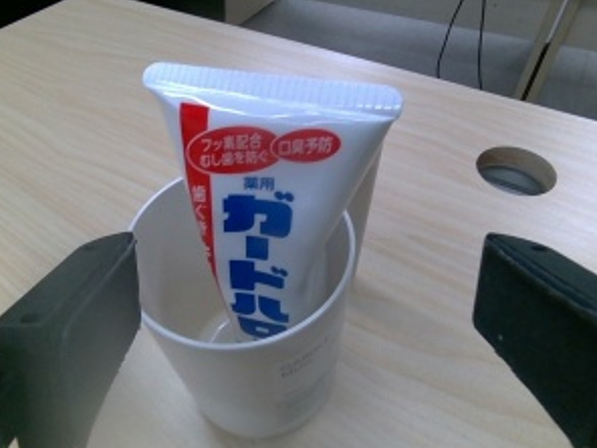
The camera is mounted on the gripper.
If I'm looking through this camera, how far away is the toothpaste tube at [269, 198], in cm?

Somewhere near 11 cm.

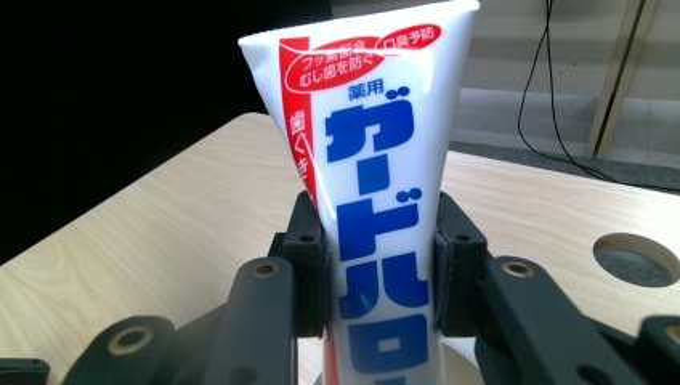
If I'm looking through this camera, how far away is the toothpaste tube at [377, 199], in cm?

Somewhere near 8 cm.

